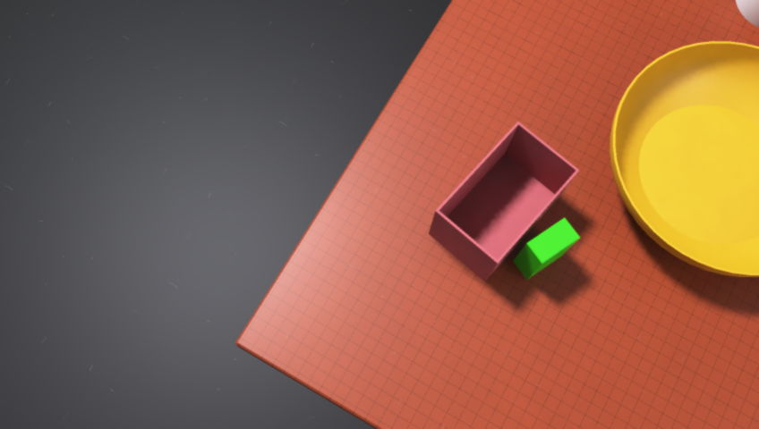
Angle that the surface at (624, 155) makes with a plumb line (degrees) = 53
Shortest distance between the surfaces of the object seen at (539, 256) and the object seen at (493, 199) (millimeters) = 7
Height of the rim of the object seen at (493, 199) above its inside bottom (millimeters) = 68
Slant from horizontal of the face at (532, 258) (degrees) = 89
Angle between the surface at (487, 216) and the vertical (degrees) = 90
